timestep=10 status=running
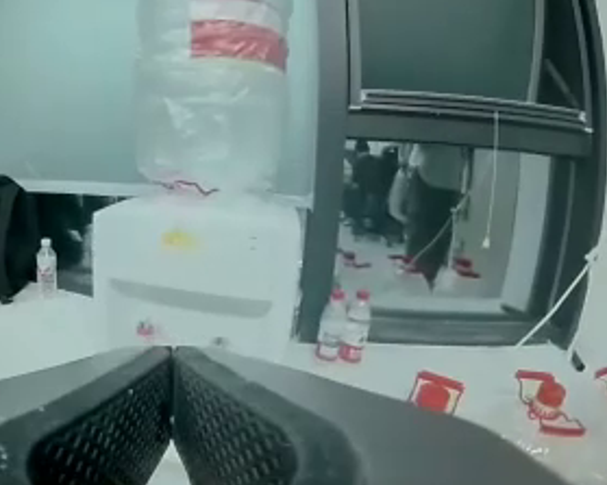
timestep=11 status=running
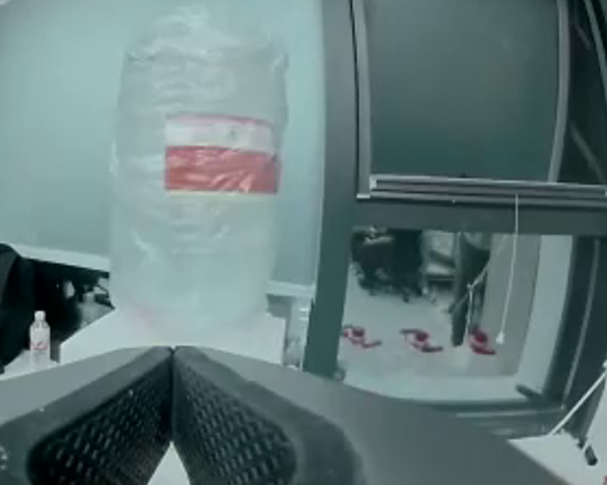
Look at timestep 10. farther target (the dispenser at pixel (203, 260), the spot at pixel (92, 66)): The spot at pixel (92, 66).
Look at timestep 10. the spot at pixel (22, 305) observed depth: 85.7 cm.
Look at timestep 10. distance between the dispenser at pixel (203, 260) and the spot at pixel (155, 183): 14.6 cm.
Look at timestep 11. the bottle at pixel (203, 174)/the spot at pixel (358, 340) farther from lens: The spot at pixel (358, 340).
